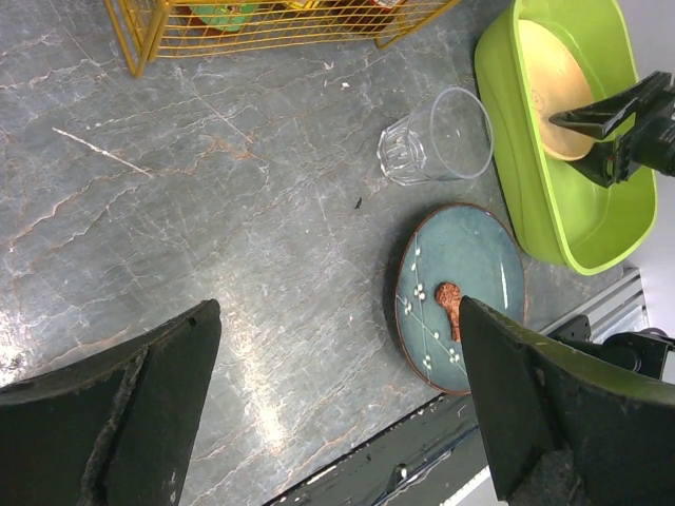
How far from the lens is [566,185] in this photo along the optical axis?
62.0cm

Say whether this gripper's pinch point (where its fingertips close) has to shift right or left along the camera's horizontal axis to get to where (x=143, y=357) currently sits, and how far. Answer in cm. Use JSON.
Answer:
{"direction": "left", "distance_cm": 4.2}

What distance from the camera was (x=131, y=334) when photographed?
305mm

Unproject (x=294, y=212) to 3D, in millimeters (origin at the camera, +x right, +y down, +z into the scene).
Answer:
(-45, -38, 381)

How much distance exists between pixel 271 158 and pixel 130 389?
30.7 cm

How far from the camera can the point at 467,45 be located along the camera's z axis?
20.38 inches

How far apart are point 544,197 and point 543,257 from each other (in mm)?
89

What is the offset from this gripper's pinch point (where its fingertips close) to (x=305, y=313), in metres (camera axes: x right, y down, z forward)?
(-0.033, 0.036, 0.233)

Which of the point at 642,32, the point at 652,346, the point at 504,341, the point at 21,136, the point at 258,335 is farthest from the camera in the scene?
the point at 642,32

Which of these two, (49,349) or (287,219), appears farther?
(287,219)

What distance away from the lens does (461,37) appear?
1.680ft

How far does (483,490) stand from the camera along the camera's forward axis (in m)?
0.501

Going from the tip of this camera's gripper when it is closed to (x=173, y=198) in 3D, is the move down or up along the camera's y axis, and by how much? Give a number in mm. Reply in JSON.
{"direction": "up", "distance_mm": 63}

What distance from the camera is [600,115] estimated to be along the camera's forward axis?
493mm

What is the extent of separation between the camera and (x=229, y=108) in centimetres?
35.1

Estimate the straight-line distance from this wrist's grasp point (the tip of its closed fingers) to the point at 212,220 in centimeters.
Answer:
22.3

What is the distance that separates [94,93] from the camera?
0.297m

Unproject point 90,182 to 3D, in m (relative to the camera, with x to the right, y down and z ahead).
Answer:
(-0.182, -0.051, 0.294)

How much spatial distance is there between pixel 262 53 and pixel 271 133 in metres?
0.072

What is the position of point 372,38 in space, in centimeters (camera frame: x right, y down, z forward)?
(3.1, -22.9, 43.7)

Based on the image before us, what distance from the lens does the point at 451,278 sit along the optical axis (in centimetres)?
47.4

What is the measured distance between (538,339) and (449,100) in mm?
330

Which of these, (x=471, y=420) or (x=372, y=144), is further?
(x=471, y=420)

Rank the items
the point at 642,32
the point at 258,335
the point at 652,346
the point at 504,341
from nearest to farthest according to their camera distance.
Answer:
the point at 504,341, the point at 258,335, the point at 652,346, the point at 642,32

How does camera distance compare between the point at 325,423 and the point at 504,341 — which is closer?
the point at 504,341

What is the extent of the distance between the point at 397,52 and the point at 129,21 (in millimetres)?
279

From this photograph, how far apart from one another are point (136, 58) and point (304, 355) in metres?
0.280
